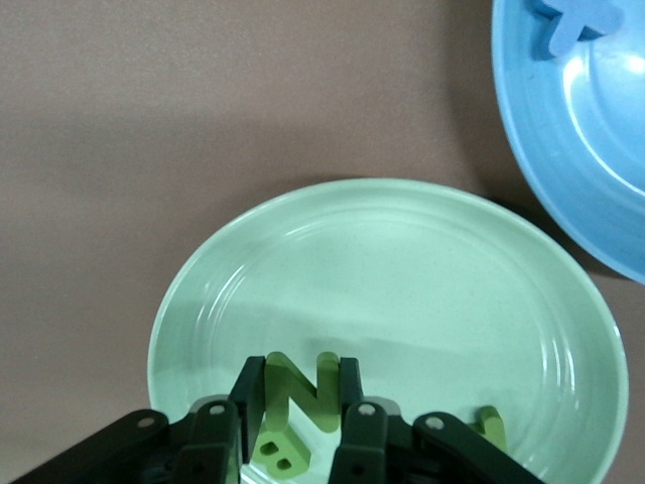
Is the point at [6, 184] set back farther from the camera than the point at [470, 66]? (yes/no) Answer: Yes.
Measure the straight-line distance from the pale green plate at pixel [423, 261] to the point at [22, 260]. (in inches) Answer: Approximately 7.7 inches.
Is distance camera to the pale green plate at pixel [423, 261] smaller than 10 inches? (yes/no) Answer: Yes.
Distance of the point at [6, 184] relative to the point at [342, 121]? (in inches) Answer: Approximately 6.3 inches.
